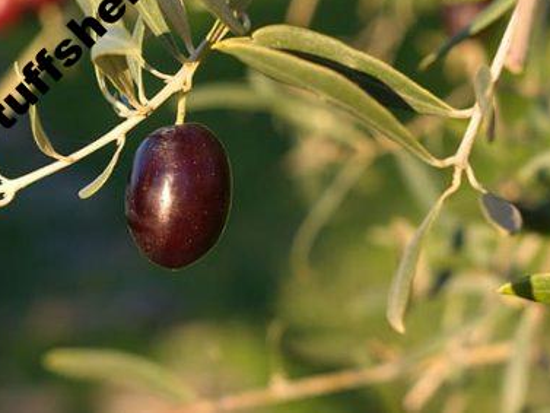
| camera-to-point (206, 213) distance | 32.3 cm |
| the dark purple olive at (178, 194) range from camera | 31.9 cm |
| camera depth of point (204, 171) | 32.1 cm |
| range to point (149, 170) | 32.5 cm |
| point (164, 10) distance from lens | 32.2 cm |
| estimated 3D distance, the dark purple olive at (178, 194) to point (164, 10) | 2.9 cm |
